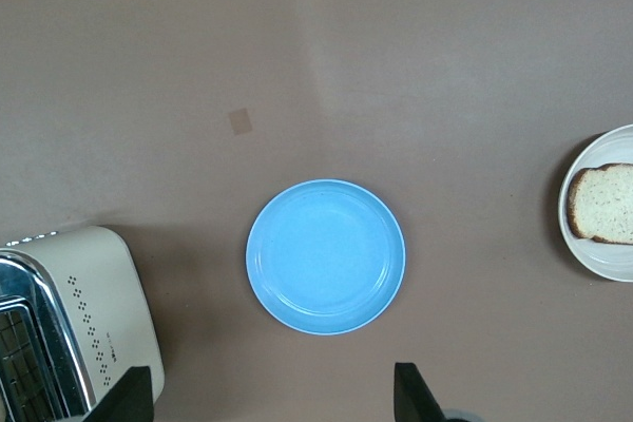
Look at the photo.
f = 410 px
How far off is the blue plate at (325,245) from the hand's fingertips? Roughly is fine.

36 cm

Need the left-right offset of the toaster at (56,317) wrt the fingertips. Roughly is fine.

21 cm left

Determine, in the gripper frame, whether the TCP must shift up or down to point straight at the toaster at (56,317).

down

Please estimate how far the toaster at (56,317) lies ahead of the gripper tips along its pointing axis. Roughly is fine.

19 cm

